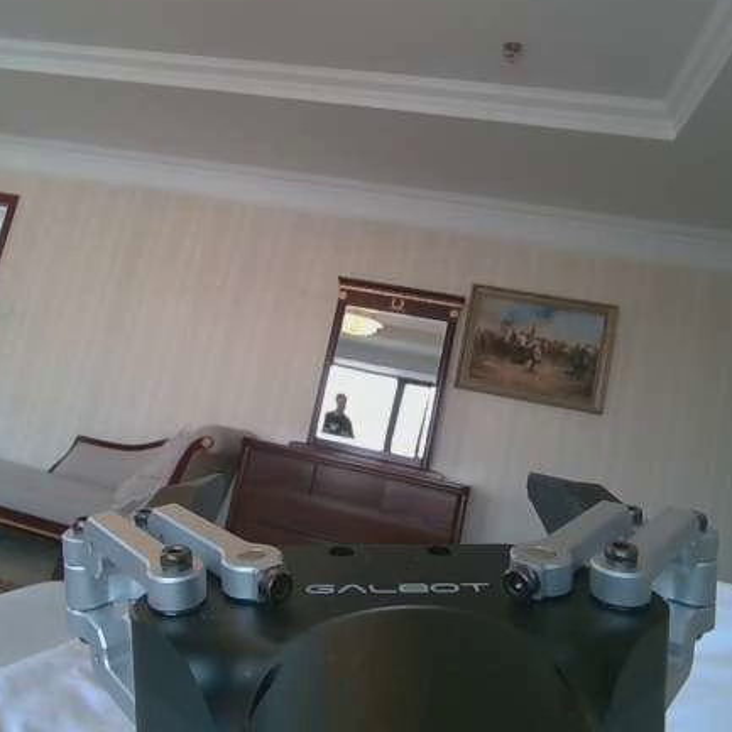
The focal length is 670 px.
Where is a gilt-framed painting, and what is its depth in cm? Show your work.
Pixel: (538, 349)
Edge pixels: (461, 338), (608, 360)
Size in pixels = √((608 − 461)² + (360 − 338)²) = 149 px
True size ≈ 78.7 cm
Depth = focal length × true size ÷ size in pixels = 670 × 78.7 ÷ 149 = 353.9 cm
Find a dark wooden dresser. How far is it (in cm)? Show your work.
Pixel: (345, 509)
Edge pixels: (234, 483), (462, 524)
Size in pixels = √((462 − 234)² + (524 − 483)²) = 232 px
True size ≈ 112.2 cm
Depth = focal length × true size ÷ size in pixels = 670 × 112.2 ÷ 232 = 324.0 cm
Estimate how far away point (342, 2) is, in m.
2.542
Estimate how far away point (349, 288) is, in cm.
379.4
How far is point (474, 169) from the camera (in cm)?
345.1
